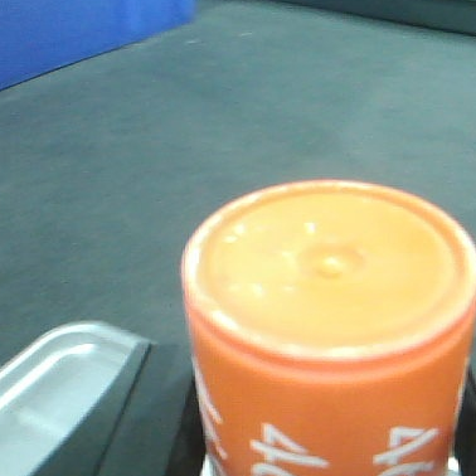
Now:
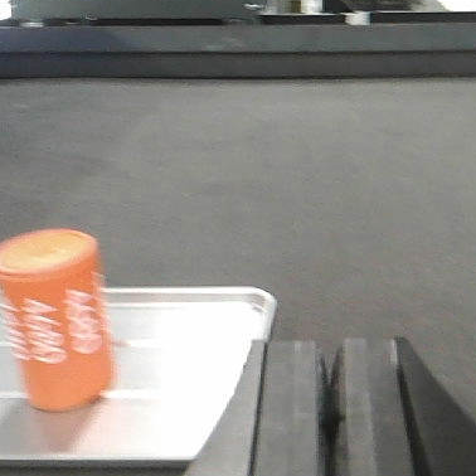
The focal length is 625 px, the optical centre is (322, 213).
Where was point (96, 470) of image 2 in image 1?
out of view
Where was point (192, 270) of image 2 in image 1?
hidden
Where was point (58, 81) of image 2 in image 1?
[289, 8]
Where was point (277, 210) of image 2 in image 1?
out of view
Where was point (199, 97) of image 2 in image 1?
[454, 60]
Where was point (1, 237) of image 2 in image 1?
[195, 237]
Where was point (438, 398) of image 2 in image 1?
on the gripper
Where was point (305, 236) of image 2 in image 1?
out of view
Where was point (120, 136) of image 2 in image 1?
[355, 101]
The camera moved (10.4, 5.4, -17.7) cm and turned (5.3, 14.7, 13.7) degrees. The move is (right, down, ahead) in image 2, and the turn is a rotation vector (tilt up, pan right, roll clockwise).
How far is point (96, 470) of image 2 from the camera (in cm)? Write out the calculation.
Match in image 1: out of view, so can't triangulate
Estimated depth ≈ 28.7 cm
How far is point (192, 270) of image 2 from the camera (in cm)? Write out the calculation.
Match in image 1: hidden, so can't triangulate
Estimated depth ≈ 45.3 cm
